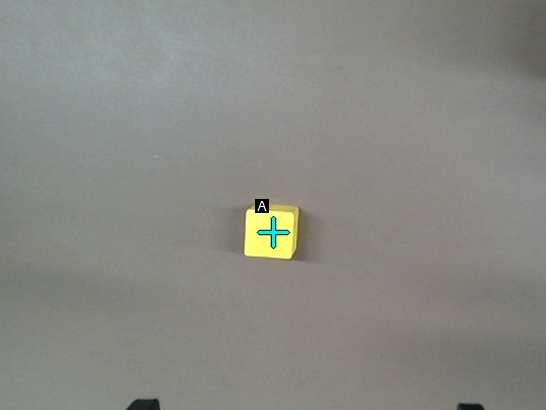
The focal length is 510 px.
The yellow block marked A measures 5.7 centimeters across.
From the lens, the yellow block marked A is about 51.3 centimeters away.
